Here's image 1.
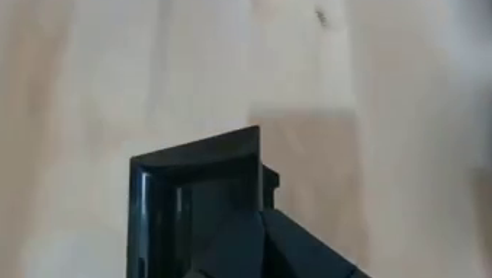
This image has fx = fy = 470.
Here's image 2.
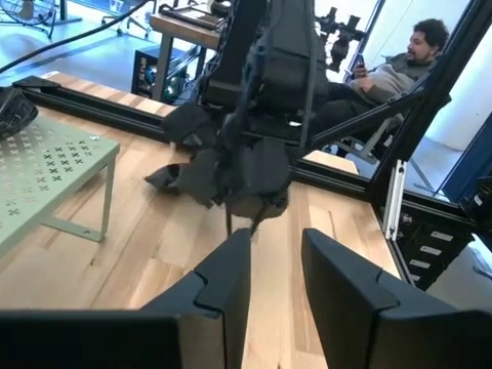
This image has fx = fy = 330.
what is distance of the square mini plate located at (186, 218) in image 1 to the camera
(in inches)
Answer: 6 inches
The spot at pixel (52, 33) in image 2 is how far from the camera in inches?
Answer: 142 inches
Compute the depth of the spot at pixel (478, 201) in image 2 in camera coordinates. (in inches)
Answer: 27 inches
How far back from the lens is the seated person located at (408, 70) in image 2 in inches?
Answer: 90 inches
